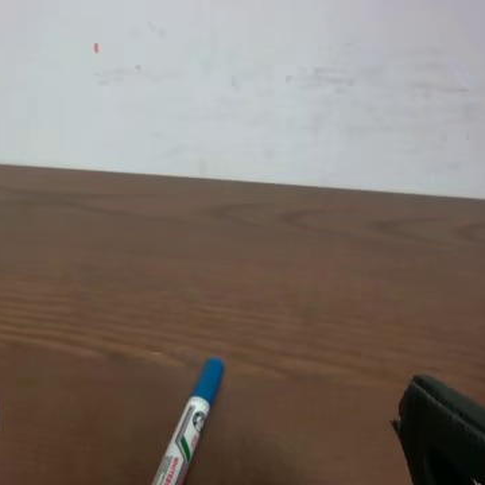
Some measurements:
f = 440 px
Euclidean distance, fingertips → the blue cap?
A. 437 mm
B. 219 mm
B.
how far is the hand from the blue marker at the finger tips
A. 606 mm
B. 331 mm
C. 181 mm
C.
